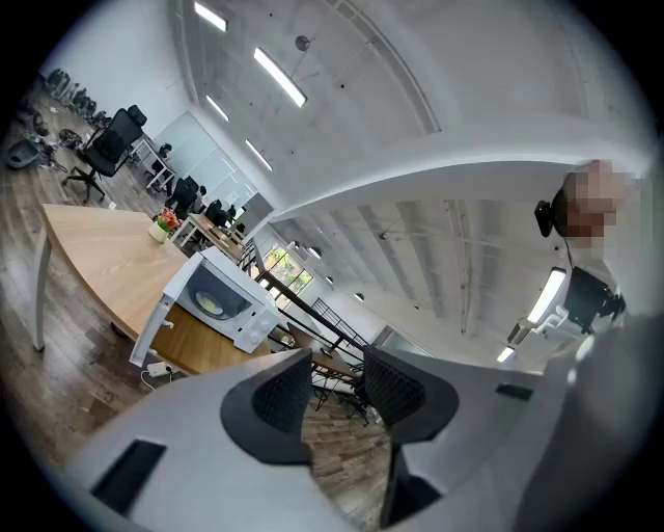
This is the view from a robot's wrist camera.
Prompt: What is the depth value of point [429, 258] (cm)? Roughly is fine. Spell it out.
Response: three hundred twenty-five centimetres

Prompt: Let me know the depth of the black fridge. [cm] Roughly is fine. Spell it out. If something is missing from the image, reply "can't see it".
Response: can't see it

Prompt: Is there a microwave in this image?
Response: yes

